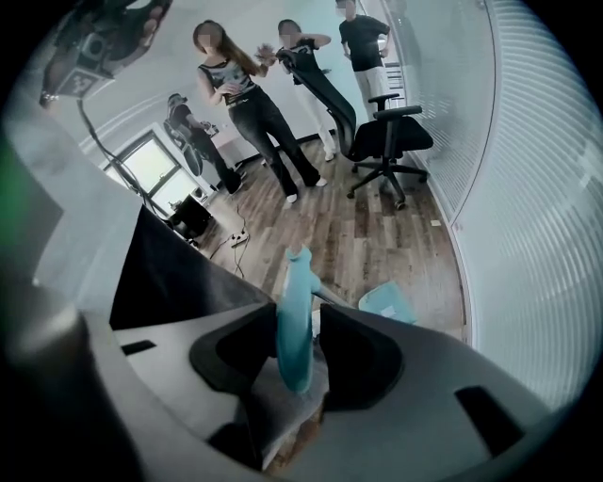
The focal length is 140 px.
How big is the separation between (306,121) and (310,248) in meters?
2.425

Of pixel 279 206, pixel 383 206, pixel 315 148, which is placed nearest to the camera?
pixel 383 206

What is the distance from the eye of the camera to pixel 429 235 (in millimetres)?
705

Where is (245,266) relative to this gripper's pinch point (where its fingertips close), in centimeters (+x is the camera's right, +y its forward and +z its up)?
(-46.4, 104.8, -20.3)

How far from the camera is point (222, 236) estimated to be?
1.572 metres

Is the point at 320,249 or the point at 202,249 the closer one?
the point at 320,249

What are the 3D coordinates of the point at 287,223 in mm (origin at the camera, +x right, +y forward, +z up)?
(-113, 1270, 123)

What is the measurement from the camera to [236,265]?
120.4 cm

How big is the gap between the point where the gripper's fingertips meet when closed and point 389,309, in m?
0.751

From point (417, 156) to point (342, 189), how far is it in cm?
87.3

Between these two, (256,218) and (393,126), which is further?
(256,218)

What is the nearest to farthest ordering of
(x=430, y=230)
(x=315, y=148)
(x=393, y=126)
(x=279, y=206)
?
(x=393, y=126) → (x=430, y=230) → (x=279, y=206) → (x=315, y=148)

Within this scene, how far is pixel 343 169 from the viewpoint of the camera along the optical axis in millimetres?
1449

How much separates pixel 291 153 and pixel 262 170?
4.432 ft

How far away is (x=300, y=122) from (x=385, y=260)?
105.57 inches

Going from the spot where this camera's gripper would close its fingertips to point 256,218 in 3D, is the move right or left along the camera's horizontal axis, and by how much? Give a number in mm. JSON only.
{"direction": "left", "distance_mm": 472}

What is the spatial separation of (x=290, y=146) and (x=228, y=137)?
174.7cm

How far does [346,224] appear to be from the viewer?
1.018 m

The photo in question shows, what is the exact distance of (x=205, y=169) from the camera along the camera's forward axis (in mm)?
2484

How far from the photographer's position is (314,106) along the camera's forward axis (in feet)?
4.333

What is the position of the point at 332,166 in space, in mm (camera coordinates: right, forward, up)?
(384, 1576, 857)

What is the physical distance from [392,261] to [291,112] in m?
2.757

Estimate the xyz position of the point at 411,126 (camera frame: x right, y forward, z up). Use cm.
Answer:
(68.5, 60.1, 68.4)

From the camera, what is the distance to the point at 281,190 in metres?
1.670

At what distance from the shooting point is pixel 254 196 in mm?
1859

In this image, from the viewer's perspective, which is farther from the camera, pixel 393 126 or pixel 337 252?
pixel 337 252

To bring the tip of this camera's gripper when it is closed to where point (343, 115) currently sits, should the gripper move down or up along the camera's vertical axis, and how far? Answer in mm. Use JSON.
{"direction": "up", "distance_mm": 753}
